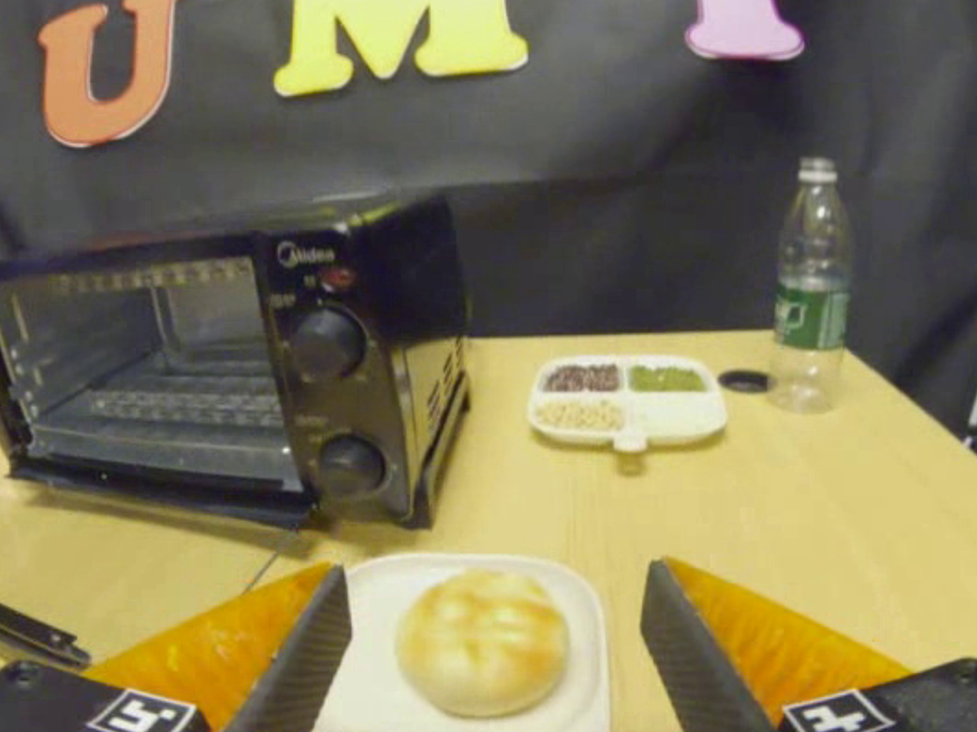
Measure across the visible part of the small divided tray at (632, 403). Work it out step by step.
True size ≈ 16.0 cm
Opposite edges: (528, 403), (724, 403)
Size in pixels = 724 - 528 = 196 px
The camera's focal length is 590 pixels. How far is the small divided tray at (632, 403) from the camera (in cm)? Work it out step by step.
Distance from the camera = focal length × true size / size in pixels = 590 × 16.0 / 196 = 48.2 cm
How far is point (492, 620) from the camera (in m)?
0.197
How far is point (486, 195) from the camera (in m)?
0.716
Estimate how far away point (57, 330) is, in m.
0.370
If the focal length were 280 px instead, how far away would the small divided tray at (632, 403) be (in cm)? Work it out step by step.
Distance from the camera = focal length × true size / size in pixels = 280 × 16.0 / 196 = 22.9 cm
